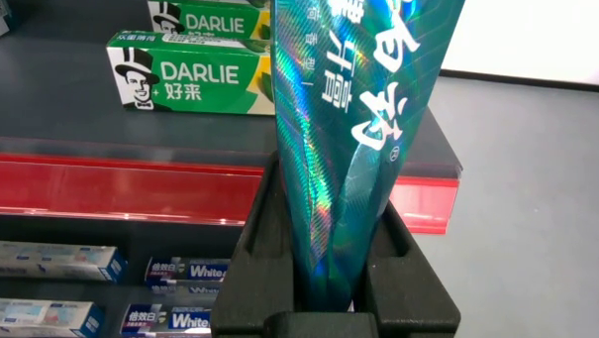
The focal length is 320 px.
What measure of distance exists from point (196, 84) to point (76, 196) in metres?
0.11

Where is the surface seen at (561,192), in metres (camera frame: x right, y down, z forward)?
(1.297, 0.118, 1.613)

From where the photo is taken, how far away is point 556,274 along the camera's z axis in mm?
1336

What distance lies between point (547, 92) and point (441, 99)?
78.6cm

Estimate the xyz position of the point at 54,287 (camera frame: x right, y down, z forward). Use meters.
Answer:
(-0.433, 0.211, 0.561)

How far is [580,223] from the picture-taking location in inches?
59.14

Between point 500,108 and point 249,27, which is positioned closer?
point 249,27

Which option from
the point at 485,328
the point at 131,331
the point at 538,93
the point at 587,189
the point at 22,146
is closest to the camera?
the point at 22,146

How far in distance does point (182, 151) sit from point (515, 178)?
1.85 meters

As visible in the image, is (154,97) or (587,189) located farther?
(587,189)

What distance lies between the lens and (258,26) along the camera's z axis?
0.31 m

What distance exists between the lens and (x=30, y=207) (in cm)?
21.5

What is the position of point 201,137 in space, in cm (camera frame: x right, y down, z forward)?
(-7.0, -2.3, 22.9)

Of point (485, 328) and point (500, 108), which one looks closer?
point (485, 328)

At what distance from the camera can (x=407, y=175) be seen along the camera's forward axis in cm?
22.9

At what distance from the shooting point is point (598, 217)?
1.53 m

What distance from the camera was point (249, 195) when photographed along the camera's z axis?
8.68 inches

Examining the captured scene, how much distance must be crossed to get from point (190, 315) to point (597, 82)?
301.5 cm

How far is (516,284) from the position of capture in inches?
50.84

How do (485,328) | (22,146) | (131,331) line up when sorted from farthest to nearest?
(485,328)
(131,331)
(22,146)

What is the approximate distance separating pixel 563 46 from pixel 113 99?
9.009ft

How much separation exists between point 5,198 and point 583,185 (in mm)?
2185

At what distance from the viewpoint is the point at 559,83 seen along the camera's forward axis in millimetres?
2293
